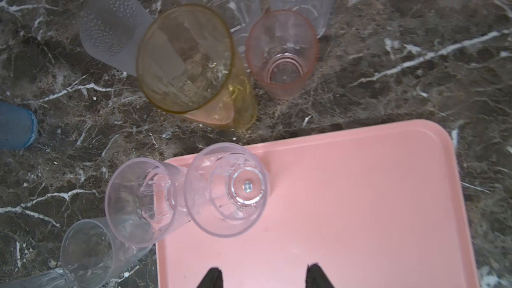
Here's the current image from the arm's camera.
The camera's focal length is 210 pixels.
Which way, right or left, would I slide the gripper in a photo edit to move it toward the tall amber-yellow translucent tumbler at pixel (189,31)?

left

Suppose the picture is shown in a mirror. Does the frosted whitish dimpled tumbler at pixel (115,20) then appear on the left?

no

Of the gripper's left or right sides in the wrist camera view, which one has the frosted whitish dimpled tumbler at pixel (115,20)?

left

